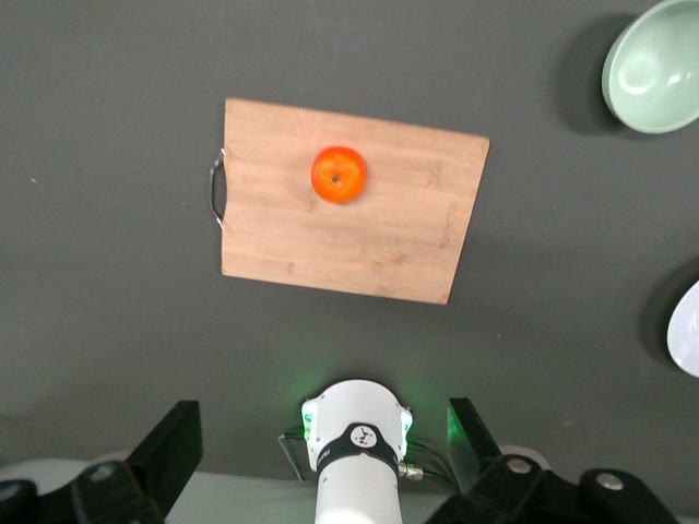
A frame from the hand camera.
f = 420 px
the orange located at (340, 174) ahead of fingertips along the gripper's pointing direction ... 13 inches
vertical aim offset for the orange located at (340, 174), gripper frame ... 6 inches up
